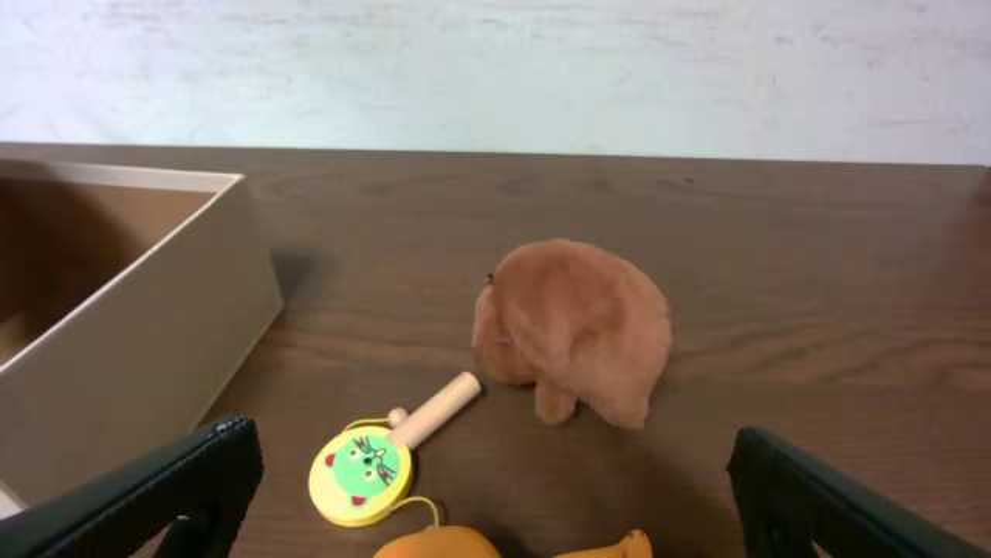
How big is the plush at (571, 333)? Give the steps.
True size ~ 10.4 cm
Endpoints: (478, 301), (662, 366)
Size in the image = sqrt((662 - 478)**2 + (366 - 301)**2) = 195 px
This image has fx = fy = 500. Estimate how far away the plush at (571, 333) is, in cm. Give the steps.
Distance from the camera = focal length * true size / size in the image = 500 * 10.4 / 195 = 26.7 cm
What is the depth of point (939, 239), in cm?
43.8
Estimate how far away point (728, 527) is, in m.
0.230
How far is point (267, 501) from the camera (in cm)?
24.1
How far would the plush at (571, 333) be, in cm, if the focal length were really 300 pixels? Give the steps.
Distance from the camera = focal length * true size / size in the image = 300 * 10.4 / 195 = 16.0 cm
